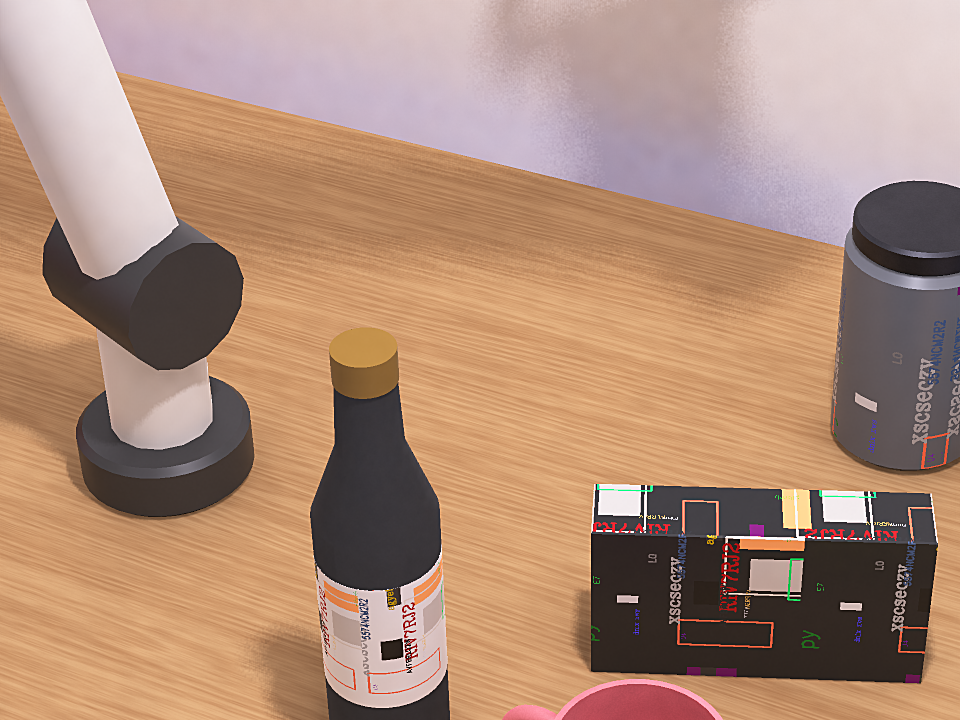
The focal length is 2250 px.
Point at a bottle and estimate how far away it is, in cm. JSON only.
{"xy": [377, 549], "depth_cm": 101.5}
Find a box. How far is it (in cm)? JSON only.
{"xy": [761, 582], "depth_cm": 110.0}
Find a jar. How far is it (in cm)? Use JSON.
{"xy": [900, 329], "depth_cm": 120.6}
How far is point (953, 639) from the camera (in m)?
1.16
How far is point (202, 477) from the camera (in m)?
1.24
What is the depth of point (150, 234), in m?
1.16
